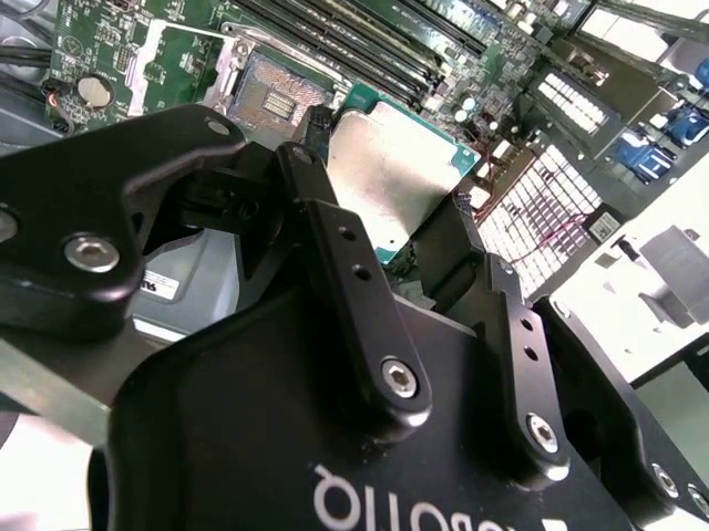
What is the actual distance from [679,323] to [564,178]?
0.889 feet

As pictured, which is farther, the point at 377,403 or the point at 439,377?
the point at 439,377

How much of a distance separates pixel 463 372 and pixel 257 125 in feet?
0.875

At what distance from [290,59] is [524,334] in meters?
0.250

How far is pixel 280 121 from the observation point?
30.8cm

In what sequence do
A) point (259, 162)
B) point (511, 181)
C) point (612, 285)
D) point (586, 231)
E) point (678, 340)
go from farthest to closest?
point (678, 340) > point (612, 285) > point (511, 181) > point (586, 231) > point (259, 162)

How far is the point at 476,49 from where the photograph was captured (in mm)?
278

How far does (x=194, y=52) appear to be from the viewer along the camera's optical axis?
282 millimetres

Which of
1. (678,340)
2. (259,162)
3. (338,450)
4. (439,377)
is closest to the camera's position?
(338,450)

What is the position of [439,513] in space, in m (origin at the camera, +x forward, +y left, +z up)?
(0.063, -0.013, -0.036)

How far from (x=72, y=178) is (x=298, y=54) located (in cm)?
24.2

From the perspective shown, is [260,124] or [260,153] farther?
[260,124]

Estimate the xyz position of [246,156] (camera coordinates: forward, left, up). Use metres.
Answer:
(0.115, 0.028, 0.028)

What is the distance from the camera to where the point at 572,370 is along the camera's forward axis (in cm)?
11.5

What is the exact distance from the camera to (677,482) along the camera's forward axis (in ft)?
0.295

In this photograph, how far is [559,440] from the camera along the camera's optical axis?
0.253 ft

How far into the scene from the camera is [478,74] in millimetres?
292

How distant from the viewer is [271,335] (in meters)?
0.073

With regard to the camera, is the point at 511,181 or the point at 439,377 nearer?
the point at 439,377

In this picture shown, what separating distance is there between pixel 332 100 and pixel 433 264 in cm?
19.4

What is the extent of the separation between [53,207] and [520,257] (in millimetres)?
243

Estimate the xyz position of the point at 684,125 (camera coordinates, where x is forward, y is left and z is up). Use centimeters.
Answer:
(19.5, -14.9, 6.2)

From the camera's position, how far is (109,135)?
0.085 meters
